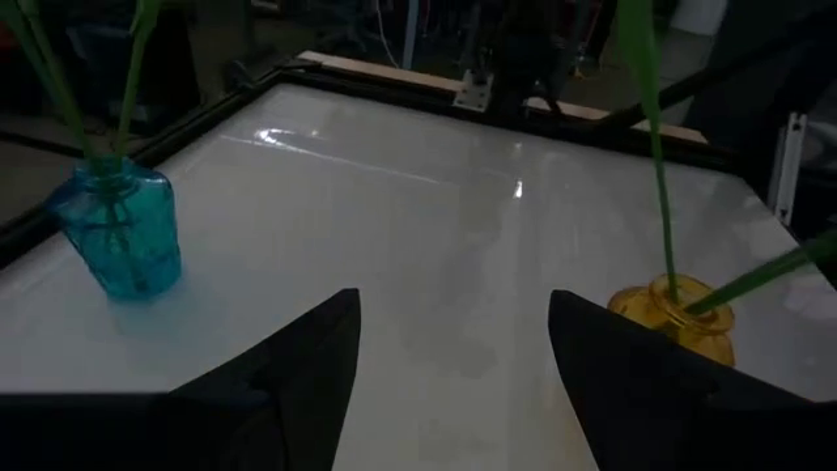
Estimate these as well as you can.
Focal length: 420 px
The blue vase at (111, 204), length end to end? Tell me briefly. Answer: Estimated 10.4 centimeters.
